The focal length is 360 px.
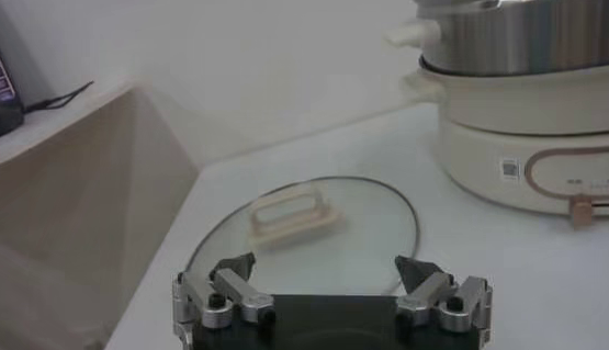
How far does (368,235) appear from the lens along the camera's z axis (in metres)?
0.400

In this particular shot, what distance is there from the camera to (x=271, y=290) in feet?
1.221

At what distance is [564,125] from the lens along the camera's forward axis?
0.943 feet

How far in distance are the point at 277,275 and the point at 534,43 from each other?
1.030 ft

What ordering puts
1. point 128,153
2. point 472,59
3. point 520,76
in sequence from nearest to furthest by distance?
point 520,76 → point 472,59 → point 128,153

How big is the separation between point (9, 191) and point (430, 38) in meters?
0.909

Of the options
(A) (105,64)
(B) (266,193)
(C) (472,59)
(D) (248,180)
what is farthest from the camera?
(A) (105,64)

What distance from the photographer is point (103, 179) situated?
0.782 m

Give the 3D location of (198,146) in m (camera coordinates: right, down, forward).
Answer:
(-0.219, -0.059, 0.747)

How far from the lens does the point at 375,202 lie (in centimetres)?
45.0

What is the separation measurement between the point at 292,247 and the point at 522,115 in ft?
0.875

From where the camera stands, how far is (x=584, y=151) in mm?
289

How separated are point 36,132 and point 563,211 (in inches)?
23.43

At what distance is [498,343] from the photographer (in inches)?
10.24

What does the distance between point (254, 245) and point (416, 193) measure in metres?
0.207

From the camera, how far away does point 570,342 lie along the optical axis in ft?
0.807

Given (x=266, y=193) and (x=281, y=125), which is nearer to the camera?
(x=266, y=193)

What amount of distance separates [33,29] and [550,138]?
818 millimetres

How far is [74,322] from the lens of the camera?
0.976 meters

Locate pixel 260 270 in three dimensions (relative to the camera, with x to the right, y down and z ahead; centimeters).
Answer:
(-4.9, 10.6, 40.2)

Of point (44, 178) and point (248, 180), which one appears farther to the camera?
point (44, 178)

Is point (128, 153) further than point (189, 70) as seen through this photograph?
Yes

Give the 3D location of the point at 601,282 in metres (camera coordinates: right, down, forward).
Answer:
(0.231, 0.083, 0.273)
